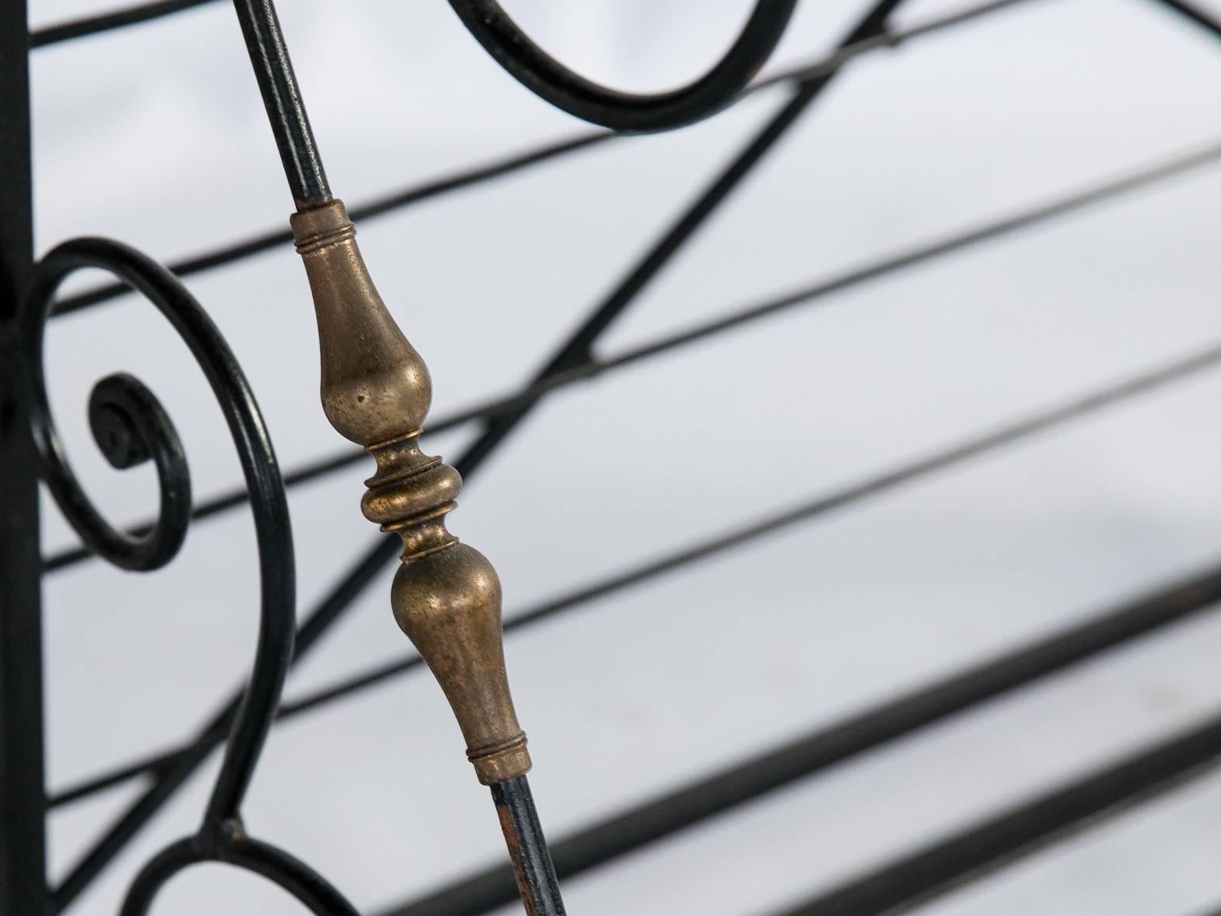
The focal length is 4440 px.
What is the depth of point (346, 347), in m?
0.75
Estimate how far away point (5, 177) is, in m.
0.86
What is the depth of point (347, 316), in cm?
75.2
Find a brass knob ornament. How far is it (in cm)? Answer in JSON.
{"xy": [408, 488], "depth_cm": 75.1}
